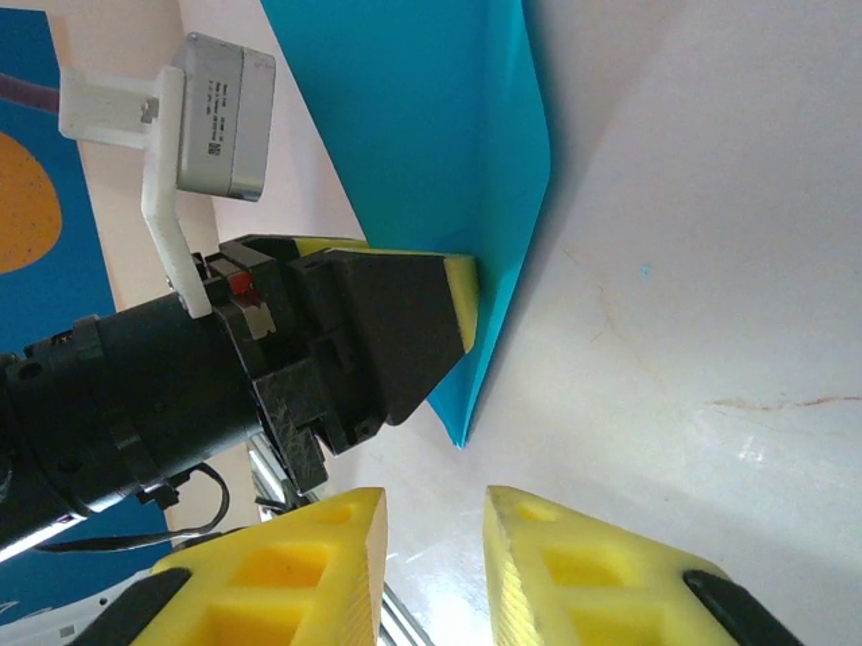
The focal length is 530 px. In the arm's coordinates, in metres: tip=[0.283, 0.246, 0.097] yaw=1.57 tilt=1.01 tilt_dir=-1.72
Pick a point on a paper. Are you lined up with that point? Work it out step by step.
Paper: pixel (420, 90)
Spot straight below the gripper: (713, 393)
Offset right in the image ~ -0.113 m
Offset up in the image ~ 0.078 m
Image right, in the arm's axes = (cos(yaw), sin(yaw)) = (cos(1.57), sin(1.57)) = (0.001, 1.000)
Image up, in the arm's axes = (-sin(yaw), cos(yaw)) = (-1.000, 0.001)
Move = offset right * image right + offset up * image up = -0.113 * (0.001, 1.000) + 0.078 * (-1.000, 0.001) = (-0.078, -0.113) m
New position = tip + move = (0.283, 0.246) + (-0.078, -0.113) = (0.205, 0.133) m
Distance to move = sqrt((-0.078)**2 + (-0.113)**2) = 0.137 m
Lined up (within 0.02 m)? 0.137 >= 0.02, so no
